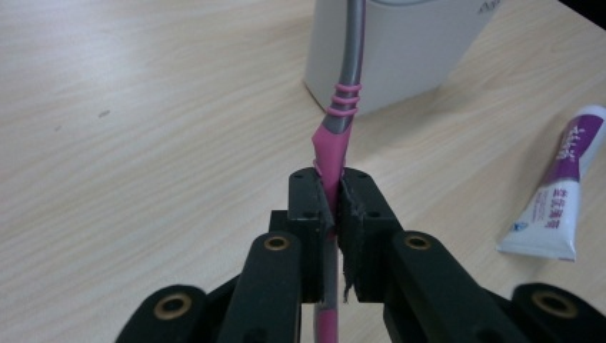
Tell me which of the spot at <310, 109> and the grey cup at pixel <399, 43> sits nearer to the lens.

grey cup at pixel <399, 43>

which one is more distant the spot at <405, 117> or the toothpaste tube at pixel <555, 189>

spot at <405, 117>

Depth reading at the spot at <153, 213>? Give it in centimetres. Leave out the unit.

21.0

